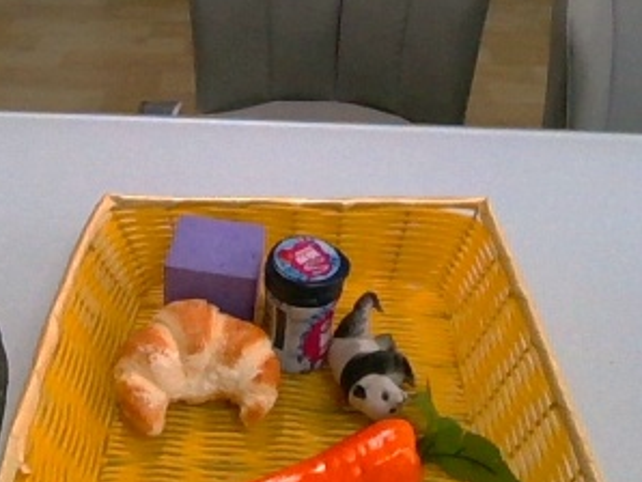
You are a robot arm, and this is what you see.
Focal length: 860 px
Distance of the surface at (x=481, y=293) from the lens? Answer in a sentence.
From the viewpoint of this photo, the surface at (x=481, y=293) is 0.571 m away.
Distance of the surface at (x=281, y=29) from the lens? Answer in a sentence.
From the viewpoint of this photo, the surface at (x=281, y=29) is 1.158 m away.
Distance of the surface at (x=216, y=422) from the lens? Answer in a sentence.
From the viewpoint of this photo, the surface at (x=216, y=422) is 0.514 m away.
Distance of the surface at (x=375, y=353) from the lens? Answer in a sentence.
From the viewpoint of this photo, the surface at (x=375, y=353) is 0.517 m away.
Distance of the surface at (x=343, y=418) from the lens? Answer in a sentence.
From the viewpoint of this photo, the surface at (x=343, y=418) is 0.522 m away.
Distance of the surface at (x=457, y=46) from the lens? Answer in a sentence.
From the viewpoint of this photo, the surface at (x=457, y=46) is 1.083 m away.
So how far away from us is the surface at (x=533, y=282) in this picture? Answer in a sentence.
The distance between the lens and the surface at (x=533, y=282) is 0.662 m.
